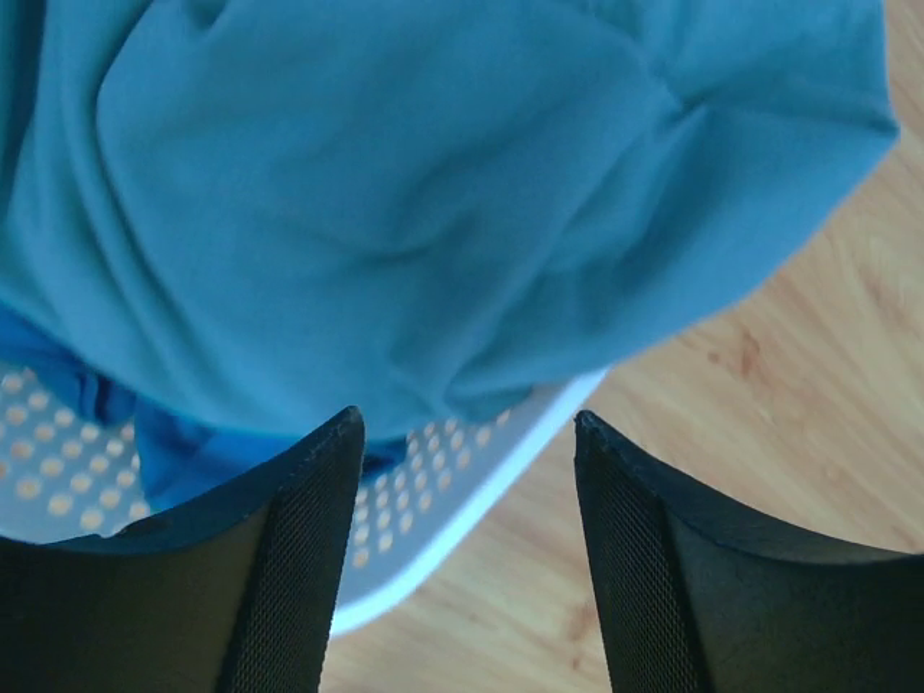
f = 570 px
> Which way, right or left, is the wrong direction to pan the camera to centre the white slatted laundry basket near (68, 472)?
Right.
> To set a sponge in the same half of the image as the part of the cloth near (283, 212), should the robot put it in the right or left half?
Left.
